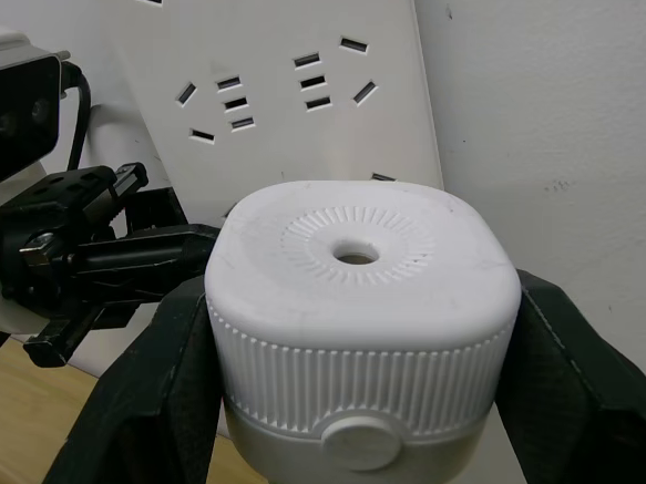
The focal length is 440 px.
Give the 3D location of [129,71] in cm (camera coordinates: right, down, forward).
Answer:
(-6.6, -5.8, 14.2)

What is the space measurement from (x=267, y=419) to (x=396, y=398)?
22 millimetres

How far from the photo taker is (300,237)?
88mm

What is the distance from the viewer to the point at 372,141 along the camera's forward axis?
0.446 ft

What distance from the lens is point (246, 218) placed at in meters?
0.09

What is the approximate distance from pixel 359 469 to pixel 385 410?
0.53 inches

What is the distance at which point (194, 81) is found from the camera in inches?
5.43

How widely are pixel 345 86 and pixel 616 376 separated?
0.327 ft

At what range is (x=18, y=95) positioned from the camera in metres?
0.13

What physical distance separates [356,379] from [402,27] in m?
0.10

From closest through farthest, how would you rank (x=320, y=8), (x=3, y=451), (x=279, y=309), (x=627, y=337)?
(x=279, y=309)
(x=320, y=8)
(x=627, y=337)
(x=3, y=451)

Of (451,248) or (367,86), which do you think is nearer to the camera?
(451,248)

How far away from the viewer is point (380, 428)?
0.223 feet

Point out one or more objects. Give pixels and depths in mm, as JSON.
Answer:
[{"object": "heater", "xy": [359, 301], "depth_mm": 68}]

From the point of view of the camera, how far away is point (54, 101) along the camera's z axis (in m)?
0.15

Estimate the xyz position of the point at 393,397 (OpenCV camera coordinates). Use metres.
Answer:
(0.011, 0.024, 0.067)

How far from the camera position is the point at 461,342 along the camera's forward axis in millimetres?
65

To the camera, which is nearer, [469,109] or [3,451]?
[469,109]
